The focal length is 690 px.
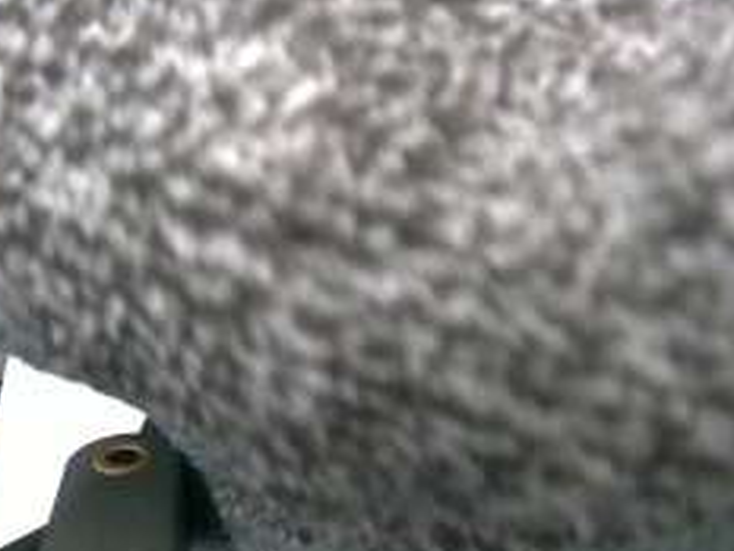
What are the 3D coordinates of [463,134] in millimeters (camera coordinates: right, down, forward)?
(7, -11, 54)

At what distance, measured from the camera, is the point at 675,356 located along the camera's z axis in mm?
51

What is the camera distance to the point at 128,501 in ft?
0.241

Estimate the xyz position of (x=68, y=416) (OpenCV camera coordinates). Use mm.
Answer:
(-93, 44, 205)

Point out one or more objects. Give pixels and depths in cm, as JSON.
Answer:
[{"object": "cloth", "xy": [441, 232], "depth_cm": 5.3}]

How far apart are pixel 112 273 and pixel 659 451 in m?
0.046

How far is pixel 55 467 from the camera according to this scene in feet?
0.633

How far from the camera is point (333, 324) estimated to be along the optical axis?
0.054m

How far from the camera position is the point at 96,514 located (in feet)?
0.233

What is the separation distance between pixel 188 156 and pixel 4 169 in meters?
0.018

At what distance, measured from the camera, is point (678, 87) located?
5.3cm

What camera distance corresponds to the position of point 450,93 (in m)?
0.054

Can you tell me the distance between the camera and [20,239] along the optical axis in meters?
0.060

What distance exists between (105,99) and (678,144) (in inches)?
1.77

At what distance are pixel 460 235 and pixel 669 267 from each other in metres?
0.015
